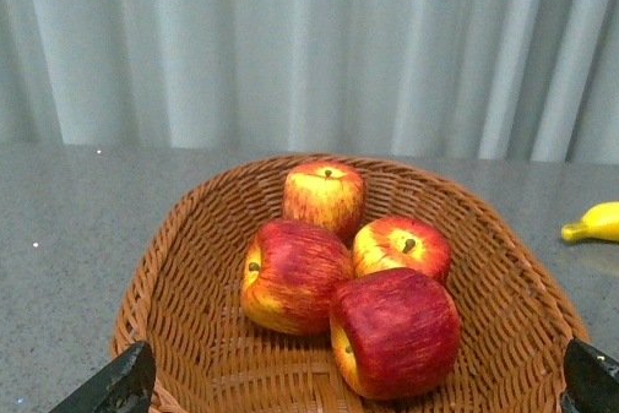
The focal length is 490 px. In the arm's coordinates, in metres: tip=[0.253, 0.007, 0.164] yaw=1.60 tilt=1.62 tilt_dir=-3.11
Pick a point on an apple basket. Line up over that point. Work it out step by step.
Apple basket: at (254, 409)
Where the gripper would land: below the picture
Error right in the picture ≈ -0.033 m
Error up in the picture ≈ 0.112 m
Picture right, in the arm's axes = (cos(yaw), sin(yaw)) = (cos(1.60), sin(1.60)) = (-0.029, 1.000)
Picture up, in the arm's axes = (-sin(yaw), cos(yaw)) = (-1.000, -0.029)
Move = error right × picture right + error up × picture up = -0.033 × (-0.029, 1.000) + 0.112 × (-1.000, -0.029) = (-0.111, -0.036) m
Goal = tip + move = (0.253, 0.007) + (-0.111, -0.036) = (0.142, -0.029) m
Distance to move = √((-0.111)² + (-0.036)²) = 0.117 m
Lined up already (within 0.02 m)? 0.117 ≥ 0.02, so no
